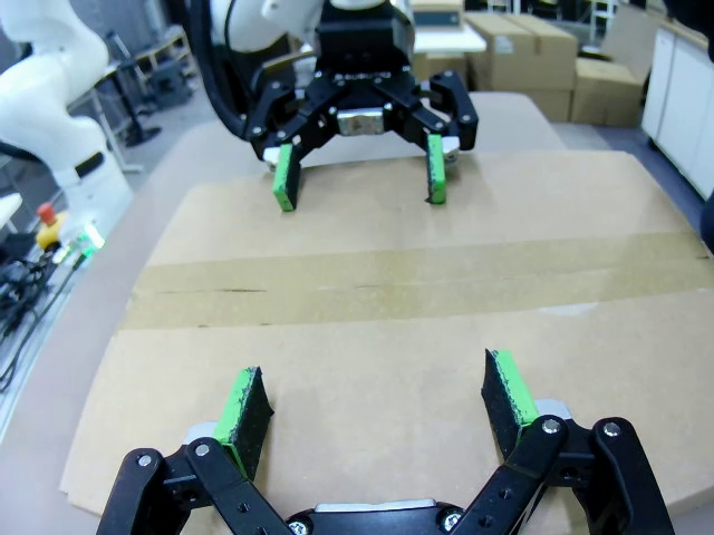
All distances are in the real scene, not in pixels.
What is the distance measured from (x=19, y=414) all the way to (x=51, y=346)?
0.08 meters

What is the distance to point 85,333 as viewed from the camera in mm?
345

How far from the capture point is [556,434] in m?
0.09

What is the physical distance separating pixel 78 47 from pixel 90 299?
457 mm

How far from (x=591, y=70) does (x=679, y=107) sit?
0.75 metres

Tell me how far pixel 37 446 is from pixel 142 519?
0.31 meters

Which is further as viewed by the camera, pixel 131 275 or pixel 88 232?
pixel 88 232

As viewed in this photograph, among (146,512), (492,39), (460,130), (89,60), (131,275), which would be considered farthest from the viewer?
(492,39)

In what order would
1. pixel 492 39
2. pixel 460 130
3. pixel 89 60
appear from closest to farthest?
pixel 460 130 < pixel 89 60 < pixel 492 39

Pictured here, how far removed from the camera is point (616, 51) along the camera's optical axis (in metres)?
2.38

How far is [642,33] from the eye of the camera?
6.574 feet

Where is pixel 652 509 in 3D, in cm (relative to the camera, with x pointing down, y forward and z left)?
(5.3, 6.3, -6.6)

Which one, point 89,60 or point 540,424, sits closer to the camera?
point 540,424

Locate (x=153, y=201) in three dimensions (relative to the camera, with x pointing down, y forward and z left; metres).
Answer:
(-0.100, 0.499, 0.276)

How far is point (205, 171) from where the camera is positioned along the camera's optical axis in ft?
1.76

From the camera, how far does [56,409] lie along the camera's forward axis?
11.21 inches

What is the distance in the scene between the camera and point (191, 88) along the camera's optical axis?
3.66 m

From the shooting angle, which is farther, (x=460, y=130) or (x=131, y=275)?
(x=131, y=275)

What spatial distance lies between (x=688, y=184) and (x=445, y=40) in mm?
1805

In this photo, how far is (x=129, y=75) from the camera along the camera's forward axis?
9.964 feet

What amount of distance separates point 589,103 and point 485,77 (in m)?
0.75

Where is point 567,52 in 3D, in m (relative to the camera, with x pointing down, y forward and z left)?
(-1.359, 1.998, -1.282)

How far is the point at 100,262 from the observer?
420 mm
